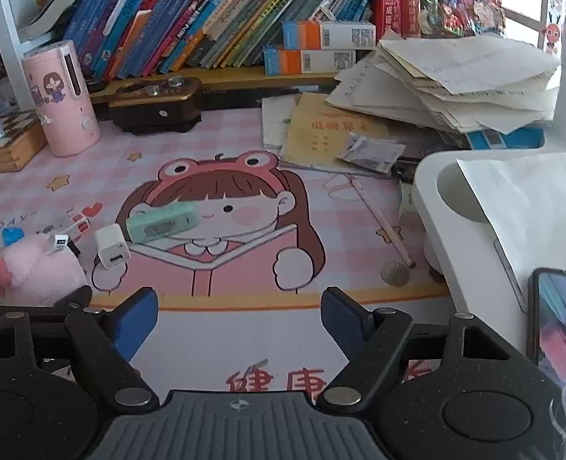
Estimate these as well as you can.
Check if point (107, 19) is closer to camera than point (299, 227). True or false? False.
What depth does the camera see point (387, 141) at? Tell me briefly. Point (387, 141) lies at roughly 40.3 centimetres from the camera.
Which is the more distant of point (324, 355) and point (100, 73)? Tell me briefly. In this photo, of point (324, 355) and point (100, 73), the more distant one is point (100, 73).
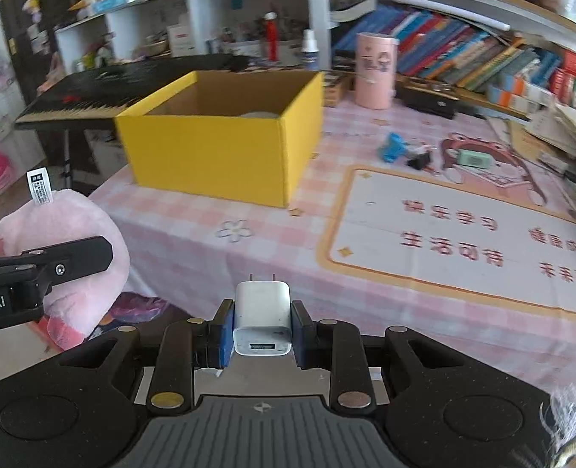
Check if point (139, 106) is closer to camera than point (318, 314). True or false? False.
What depth does the camera see point (100, 135) at? Tell me briefly. Point (100, 135) lies at roughly 123.3 centimetres from the camera.
Which is the more distant of point (230, 226) and point (50, 152)? Tell me briefly. In this photo, of point (230, 226) and point (50, 152), the more distant one is point (50, 152).
